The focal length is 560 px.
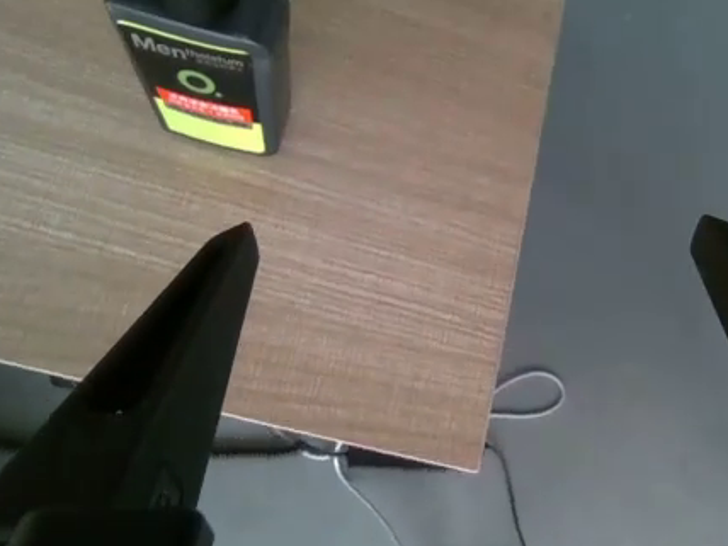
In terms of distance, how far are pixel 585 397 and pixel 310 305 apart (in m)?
0.917

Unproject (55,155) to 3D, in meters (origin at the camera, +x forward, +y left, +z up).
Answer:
(0.302, 0.156, 0.060)

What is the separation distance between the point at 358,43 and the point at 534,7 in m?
0.127

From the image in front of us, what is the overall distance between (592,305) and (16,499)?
3.774ft

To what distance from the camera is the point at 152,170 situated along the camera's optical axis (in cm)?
30.6

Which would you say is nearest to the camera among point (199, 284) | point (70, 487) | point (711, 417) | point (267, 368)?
point (70, 487)

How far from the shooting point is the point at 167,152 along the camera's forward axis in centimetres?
31.0

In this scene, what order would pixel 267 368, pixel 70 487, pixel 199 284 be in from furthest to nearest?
1. pixel 267 368
2. pixel 199 284
3. pixel 70 487

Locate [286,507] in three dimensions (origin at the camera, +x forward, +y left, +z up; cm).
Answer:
(95.6, 12.7, -39.4)

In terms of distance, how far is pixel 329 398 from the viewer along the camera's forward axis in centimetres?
28.6

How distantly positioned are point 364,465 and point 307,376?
2.487ft

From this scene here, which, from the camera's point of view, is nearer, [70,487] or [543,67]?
[70,487]

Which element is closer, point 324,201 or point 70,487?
point 70,487

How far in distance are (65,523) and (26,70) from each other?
0.317 m

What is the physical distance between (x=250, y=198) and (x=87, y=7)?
14.3cm

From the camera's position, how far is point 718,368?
43.05 inches

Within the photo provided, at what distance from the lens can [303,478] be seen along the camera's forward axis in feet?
3.177

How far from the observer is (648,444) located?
1.044 m

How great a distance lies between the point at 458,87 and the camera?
0.341m

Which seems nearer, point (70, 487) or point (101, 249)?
point (70, 487)

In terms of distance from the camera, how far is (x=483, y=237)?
1.045 ft

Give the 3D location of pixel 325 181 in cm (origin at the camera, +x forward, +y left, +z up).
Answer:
(31.6, 2.0, 5.1)

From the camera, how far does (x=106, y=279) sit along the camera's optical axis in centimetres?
28.9
